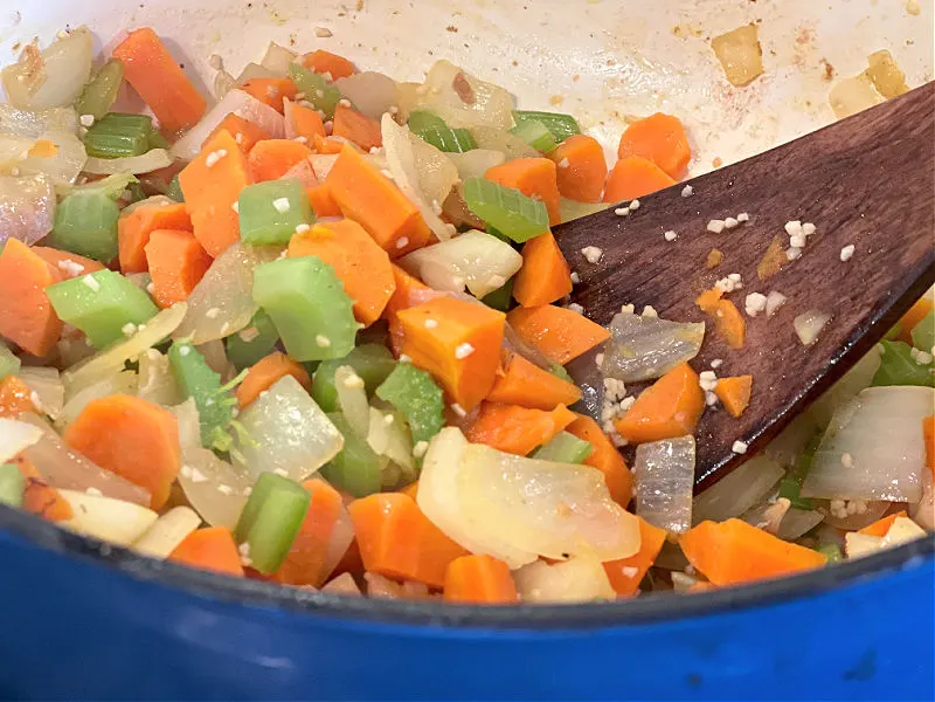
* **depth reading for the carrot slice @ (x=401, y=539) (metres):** 0.235
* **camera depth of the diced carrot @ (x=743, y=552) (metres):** 0.241
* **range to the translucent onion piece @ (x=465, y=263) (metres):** 0.274
